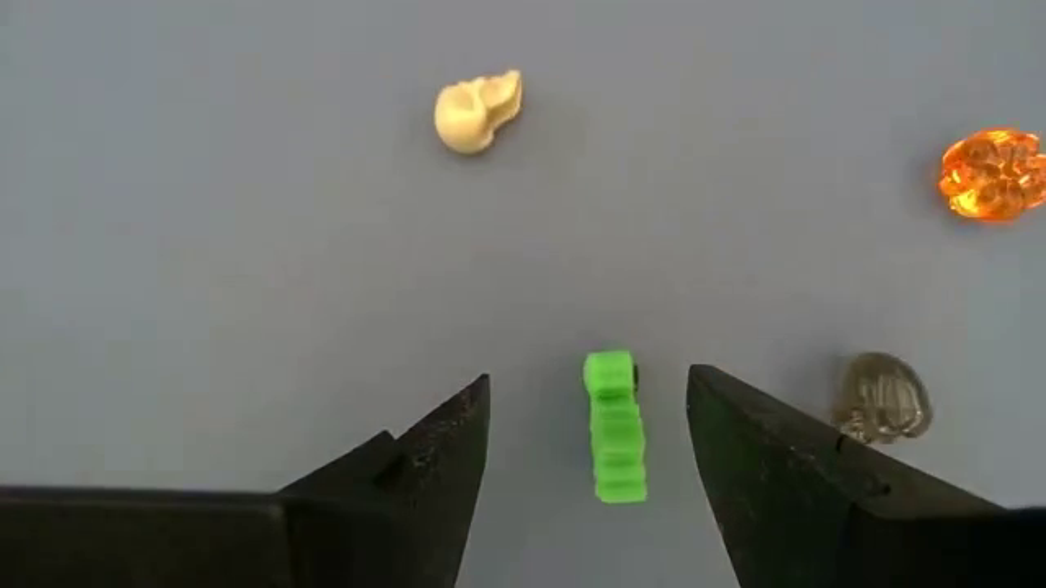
Depth estimate for the green trinket at (613,428), please. 116 millimeters
Depth estimate for the orange pumpkin at (992,172), please. 129 millimeters
Depth estimate for the grey skull at (883,397), please. 120 millimeters
Depth estimate for the pale skull at (474,111), please. 124 millimeters
How wide does the green trinket at (613,428) measure? 12 millimeters
open gripper how much for the pale skull at (474,111)? 16 millimeters
The green trinket at (613,428) — how long is it? 34 millimeters
